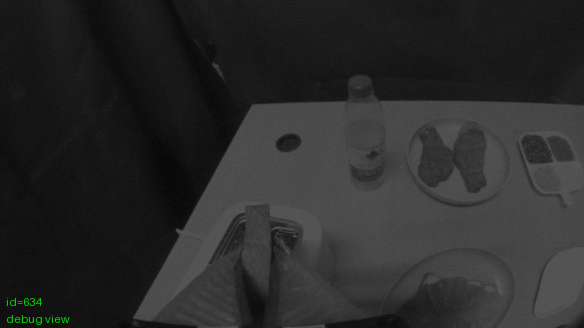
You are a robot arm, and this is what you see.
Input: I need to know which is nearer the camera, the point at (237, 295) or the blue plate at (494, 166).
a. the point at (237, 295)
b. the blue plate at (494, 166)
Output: a. the point at (237, 295)
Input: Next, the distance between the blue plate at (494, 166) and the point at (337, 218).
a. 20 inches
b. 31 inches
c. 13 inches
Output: c. 13 inches
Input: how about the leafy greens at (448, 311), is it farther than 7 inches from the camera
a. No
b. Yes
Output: b. Yes
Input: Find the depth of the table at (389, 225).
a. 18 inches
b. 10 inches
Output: a. 18 inches
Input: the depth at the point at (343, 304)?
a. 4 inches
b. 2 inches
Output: a. 4 inches
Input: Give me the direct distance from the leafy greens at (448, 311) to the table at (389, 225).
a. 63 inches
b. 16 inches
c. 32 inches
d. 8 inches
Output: d. 8 inches
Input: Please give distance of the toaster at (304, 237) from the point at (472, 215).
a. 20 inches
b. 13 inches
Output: b. 13 inches
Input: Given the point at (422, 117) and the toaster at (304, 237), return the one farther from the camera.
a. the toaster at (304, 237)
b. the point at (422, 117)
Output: b. the point at (422, 117)
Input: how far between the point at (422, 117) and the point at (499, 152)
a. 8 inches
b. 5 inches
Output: a. 8 inches
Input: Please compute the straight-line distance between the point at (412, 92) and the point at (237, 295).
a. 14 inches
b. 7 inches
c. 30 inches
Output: c. 30 inches
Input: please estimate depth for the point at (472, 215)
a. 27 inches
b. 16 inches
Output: b. 16 inches
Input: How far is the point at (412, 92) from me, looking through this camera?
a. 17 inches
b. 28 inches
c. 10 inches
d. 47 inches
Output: b. 28 inches
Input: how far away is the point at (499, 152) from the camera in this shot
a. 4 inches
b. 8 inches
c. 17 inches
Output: c. 17 inches
